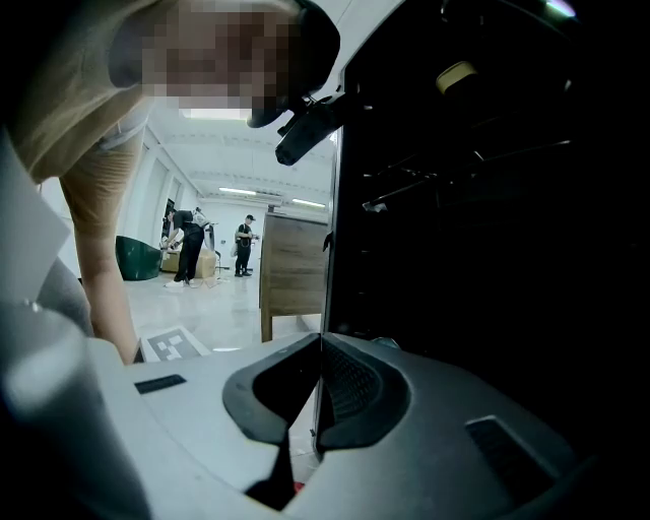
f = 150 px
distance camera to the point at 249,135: 2.49 m
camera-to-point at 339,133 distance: 0.24 m
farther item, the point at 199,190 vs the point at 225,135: The point at 199,190
